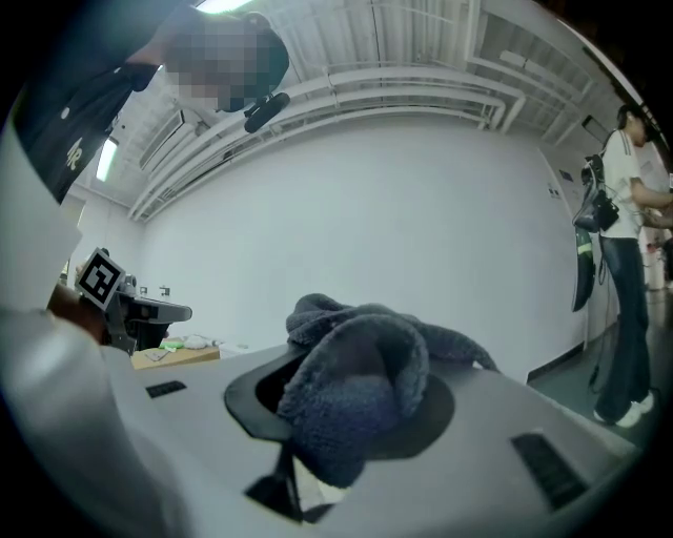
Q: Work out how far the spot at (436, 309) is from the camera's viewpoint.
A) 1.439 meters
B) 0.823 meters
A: B) 0.823 meters
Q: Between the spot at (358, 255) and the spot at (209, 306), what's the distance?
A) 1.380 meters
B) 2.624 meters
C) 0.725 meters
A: A) 1.380 meters
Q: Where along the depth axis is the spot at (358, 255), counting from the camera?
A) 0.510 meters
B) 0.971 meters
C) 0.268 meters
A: B) 0.971 meters
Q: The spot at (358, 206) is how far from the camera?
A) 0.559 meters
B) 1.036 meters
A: B) 1.036 meters
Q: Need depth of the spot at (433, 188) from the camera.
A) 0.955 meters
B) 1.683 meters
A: A) 0.955 meters
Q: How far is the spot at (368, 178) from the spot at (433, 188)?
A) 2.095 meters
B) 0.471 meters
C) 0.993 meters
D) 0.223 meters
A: B) 0.471 meters
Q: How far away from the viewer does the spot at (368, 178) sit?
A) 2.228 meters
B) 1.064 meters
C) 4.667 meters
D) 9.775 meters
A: B) 1.064 meters
